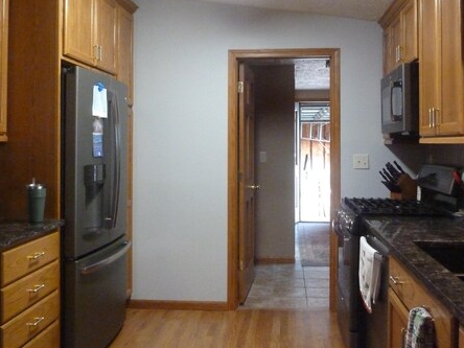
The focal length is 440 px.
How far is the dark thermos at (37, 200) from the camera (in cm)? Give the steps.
Edge pixels: (34, 178), (34, 223)
Real span parallel to the image plane: about 22.4 cm
Span in the image = 223 - 178 = 45 px
Depth = focal length * real span / span in the image = 440 * 22.4 / 45 = 219.0 cm
